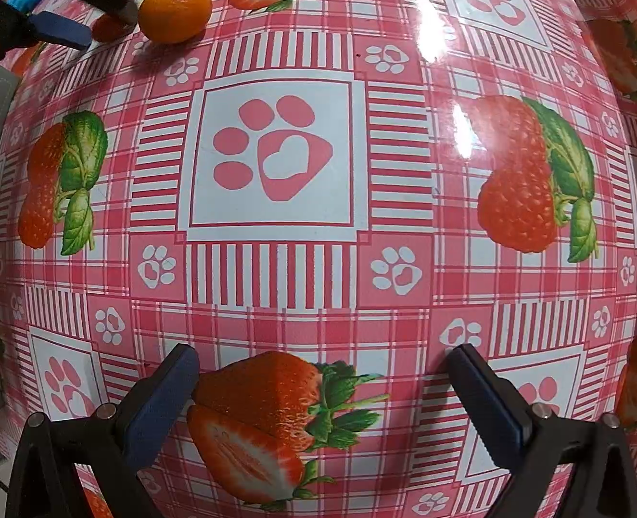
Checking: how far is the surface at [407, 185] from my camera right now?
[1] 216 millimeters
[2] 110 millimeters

2

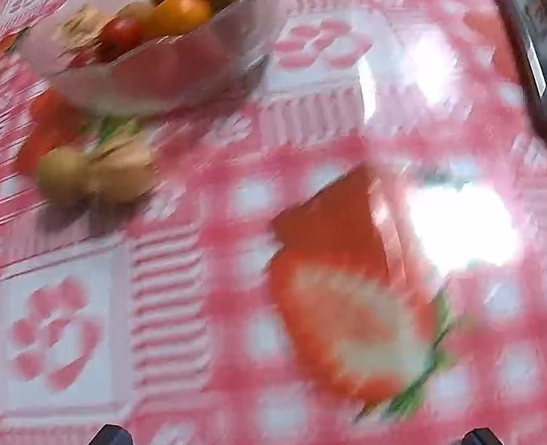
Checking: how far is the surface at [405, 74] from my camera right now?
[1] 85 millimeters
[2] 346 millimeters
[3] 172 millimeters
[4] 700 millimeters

3

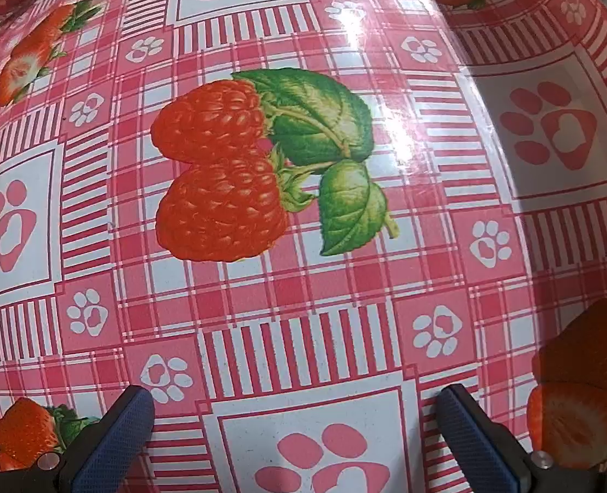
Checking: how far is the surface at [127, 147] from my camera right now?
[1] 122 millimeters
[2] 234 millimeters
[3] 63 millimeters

1

